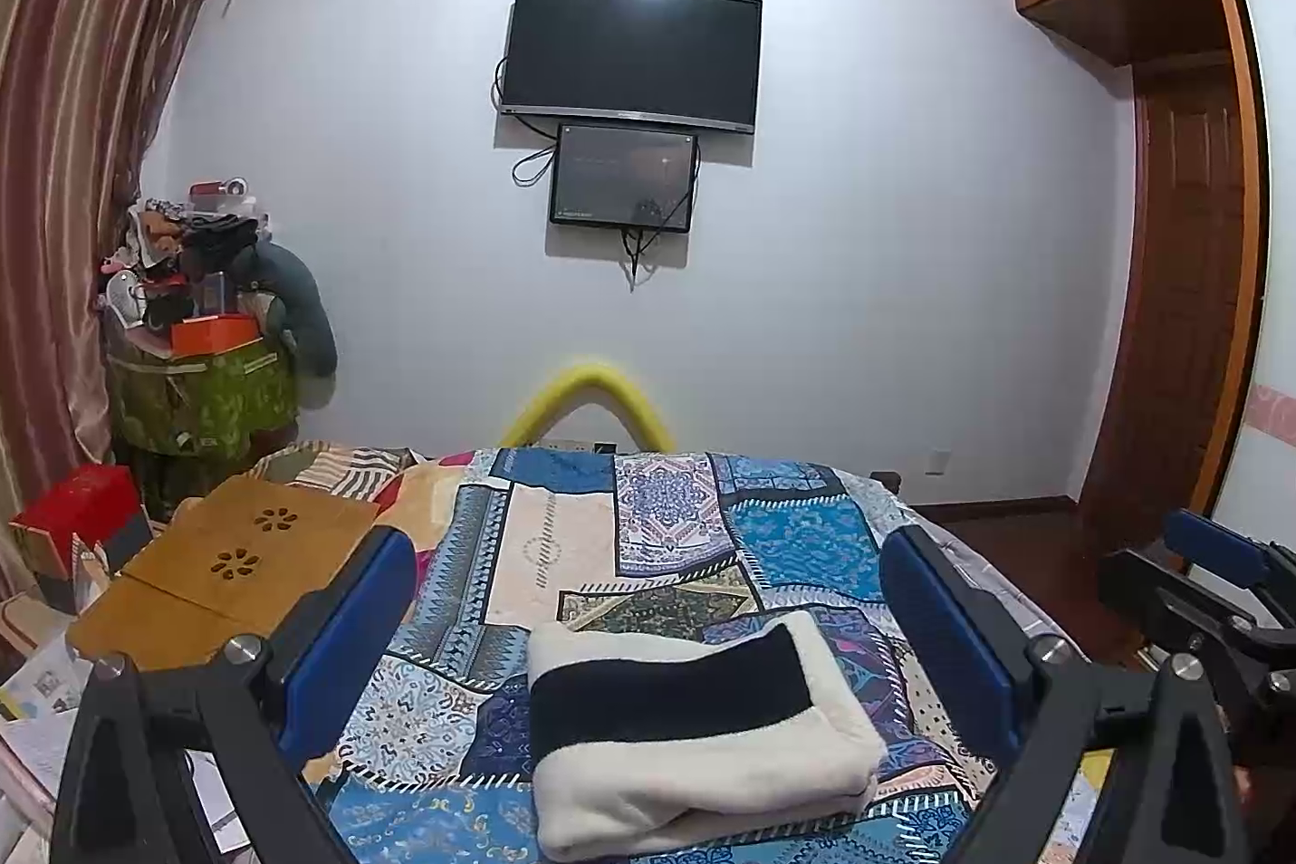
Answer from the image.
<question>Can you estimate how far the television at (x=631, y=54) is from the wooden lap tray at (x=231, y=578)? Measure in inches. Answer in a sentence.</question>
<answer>The television at (x=631, y=54) lies at a distance from the wooden lap tray at (x=231, y=578) of about 60 inches.</answer>
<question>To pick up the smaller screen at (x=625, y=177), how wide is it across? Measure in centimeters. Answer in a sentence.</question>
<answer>The span of the smaller screen at (x=625, y=177) from edge to edge is 38 centimeters.</answer>
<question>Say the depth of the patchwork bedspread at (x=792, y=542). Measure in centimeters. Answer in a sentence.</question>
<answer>Measured from the camera, the patchwork bedspread at (x=792, y=542) is 79 centimeters away.</answer>
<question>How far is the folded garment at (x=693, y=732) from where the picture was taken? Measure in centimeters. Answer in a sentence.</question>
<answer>The range from the camera to the folded garment at (x=693, y=732) is 31 centimeters.</answer>
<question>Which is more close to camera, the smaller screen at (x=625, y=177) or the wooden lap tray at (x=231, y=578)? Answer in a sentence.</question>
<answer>Of the wooden lap tray at (x=231, y=578) and the smaller screen at (x=625, y=177), the one nearer the lens is the wooden lap tray.</answer>
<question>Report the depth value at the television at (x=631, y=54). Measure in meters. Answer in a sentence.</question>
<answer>The camera sees the television at (x=631, y=54) at a depth of 1.39 meters.</answer>
